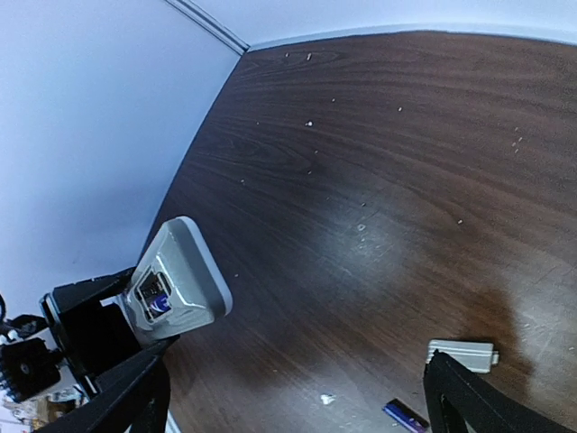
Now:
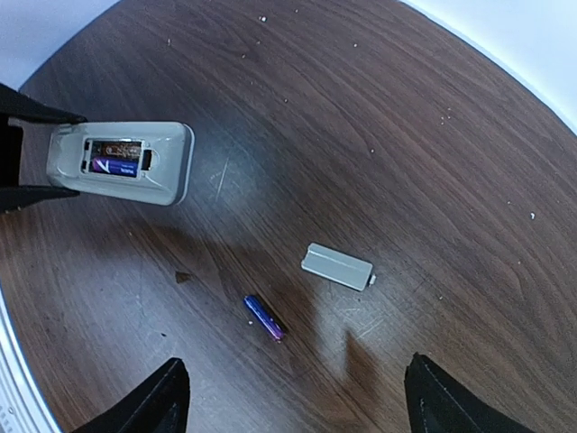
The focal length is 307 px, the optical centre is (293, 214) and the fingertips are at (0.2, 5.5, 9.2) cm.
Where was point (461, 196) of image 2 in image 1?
[564, 226]
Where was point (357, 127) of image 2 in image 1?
[437, 203]
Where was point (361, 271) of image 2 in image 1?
[483, 355]
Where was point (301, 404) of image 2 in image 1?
out of view
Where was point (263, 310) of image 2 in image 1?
[403, 413]
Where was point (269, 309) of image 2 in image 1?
[408, 409]
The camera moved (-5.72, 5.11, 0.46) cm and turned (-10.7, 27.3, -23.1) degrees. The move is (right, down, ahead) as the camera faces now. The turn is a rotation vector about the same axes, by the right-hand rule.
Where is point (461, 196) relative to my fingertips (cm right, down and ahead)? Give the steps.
In image 1: (564, 226)
Lens distortion: too large to triangulate
Depth by eye ≈ 25.9 cm
Right of the camera ≈ 15.9 cm
Down from the camera ≈ -1.7 cm
From the fingertips = (right, down, depth) - fingertips = (15.9, -1.7, 25.9) - (0.2, 5.5, 9.2) = (15.7, -7.2, 16.7) cm
Between the fingers? no
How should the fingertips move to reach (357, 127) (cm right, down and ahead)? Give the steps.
In image 1: (437, 203)
Lens distortion: too large to triangulate
Depth by eye ≈ 29.2 cm
Right of the camera ≈ 6.4 cm
Down from the camera ≈ -8.6 cm
From the fingertips = (right, down, depth) - fingertips = (6.4, -8.6, 29.2) - (0.2, 5.5, 9.2) = (6.2, -14.1, 20.0) cm
Between the fingers? no
